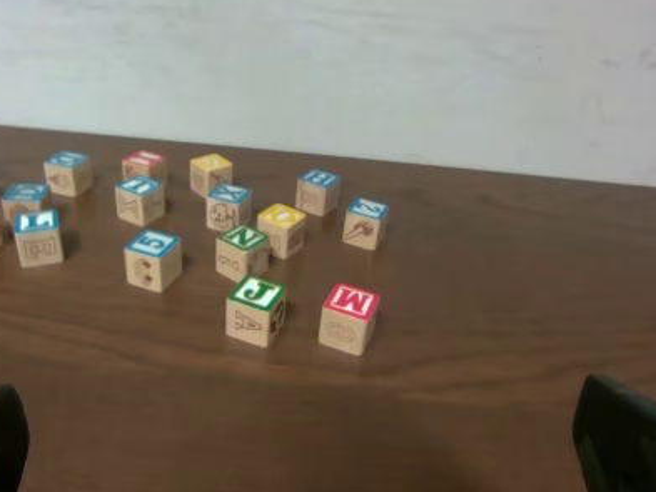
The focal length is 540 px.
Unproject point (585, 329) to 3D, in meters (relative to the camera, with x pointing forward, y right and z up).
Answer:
(0.404, 0.184, -0.060)

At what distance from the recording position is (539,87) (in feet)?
1.909

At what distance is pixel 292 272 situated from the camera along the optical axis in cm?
42.1

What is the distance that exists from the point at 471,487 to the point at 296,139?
16.76 inches

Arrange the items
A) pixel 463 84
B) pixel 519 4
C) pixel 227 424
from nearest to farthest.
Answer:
pixel 227 424, pixel 519 4, pixel 463 84

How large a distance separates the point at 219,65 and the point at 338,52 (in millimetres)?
127

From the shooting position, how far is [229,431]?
0.291 meters

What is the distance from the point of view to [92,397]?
0.974ft

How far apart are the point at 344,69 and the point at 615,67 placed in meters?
0.278

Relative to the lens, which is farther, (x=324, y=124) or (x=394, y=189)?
(x=324, y=124)

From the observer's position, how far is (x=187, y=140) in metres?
0.614

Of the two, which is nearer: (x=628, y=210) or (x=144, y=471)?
(x=144, y=471)

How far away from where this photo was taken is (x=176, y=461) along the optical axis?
27.1 centimetres

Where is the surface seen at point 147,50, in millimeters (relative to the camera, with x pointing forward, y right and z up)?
(560, -192, 208)

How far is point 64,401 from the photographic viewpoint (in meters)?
0.292

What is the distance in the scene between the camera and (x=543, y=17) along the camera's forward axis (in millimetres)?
545

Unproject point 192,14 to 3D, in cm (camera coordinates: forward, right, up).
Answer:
(54.0, -13.9, 23.8)

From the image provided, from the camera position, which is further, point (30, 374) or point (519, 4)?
point (519, 4)

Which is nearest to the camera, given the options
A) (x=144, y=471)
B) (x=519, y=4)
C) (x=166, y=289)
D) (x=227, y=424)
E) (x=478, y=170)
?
(x=144, y=471)

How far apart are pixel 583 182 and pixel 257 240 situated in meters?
0.419

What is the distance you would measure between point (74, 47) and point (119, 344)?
1.255 feet

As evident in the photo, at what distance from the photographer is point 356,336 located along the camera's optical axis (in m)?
0.343

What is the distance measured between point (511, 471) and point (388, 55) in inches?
16.46
